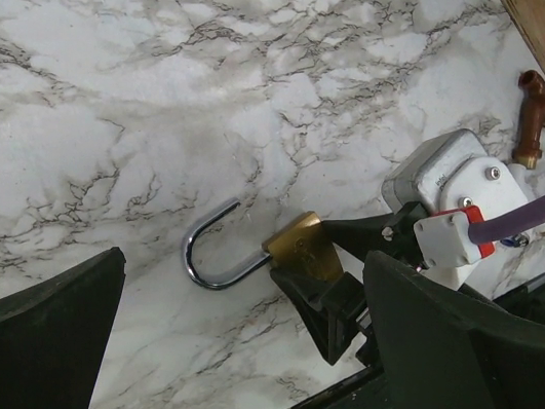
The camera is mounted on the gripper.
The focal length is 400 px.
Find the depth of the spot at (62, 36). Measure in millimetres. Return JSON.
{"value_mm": 230}
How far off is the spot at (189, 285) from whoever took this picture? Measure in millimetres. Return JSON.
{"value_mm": 285}
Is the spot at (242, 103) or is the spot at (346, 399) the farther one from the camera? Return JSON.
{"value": "spot at (346, 399)"}
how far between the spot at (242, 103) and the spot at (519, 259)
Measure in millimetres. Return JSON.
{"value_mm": 416}
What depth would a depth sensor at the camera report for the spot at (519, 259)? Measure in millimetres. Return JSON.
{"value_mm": 504}
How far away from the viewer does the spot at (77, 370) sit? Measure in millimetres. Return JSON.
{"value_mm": 111}
